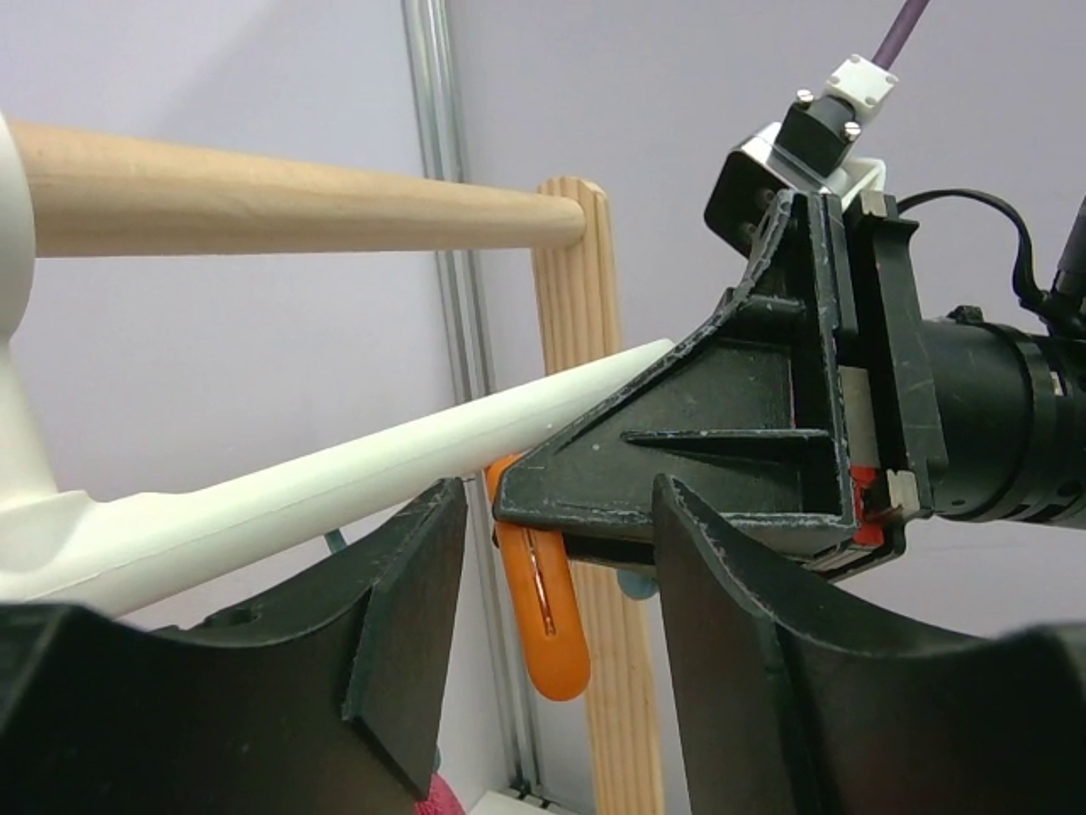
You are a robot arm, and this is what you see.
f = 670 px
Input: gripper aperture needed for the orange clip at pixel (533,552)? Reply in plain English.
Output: Probably around 1.4 centimeters.
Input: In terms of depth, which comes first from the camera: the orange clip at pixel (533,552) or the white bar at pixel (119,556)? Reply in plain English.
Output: the white bar
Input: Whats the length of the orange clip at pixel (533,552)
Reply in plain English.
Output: 4.0 centimeters end to end.
